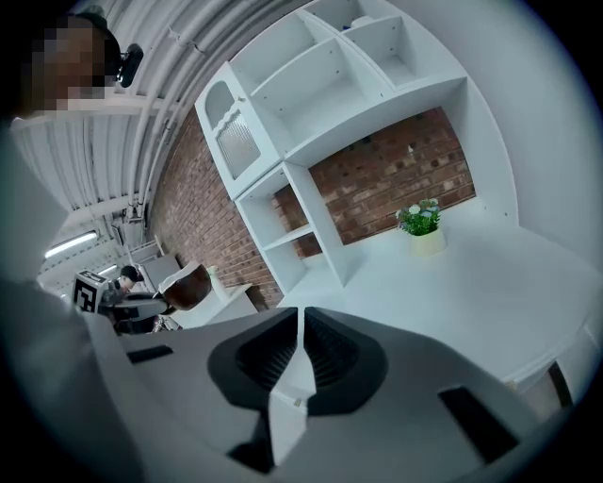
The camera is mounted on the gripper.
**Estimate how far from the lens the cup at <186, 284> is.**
19.7 centimeters

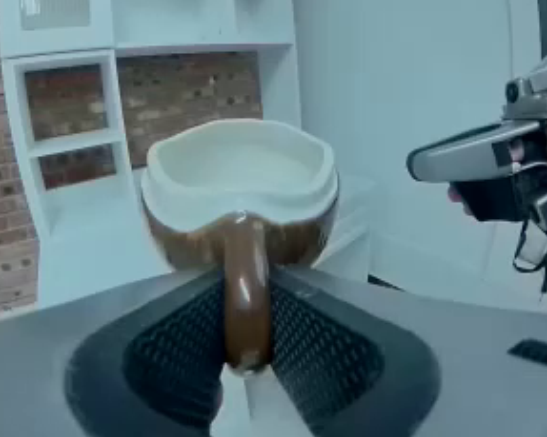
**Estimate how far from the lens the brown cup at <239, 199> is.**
11.5 centimeters

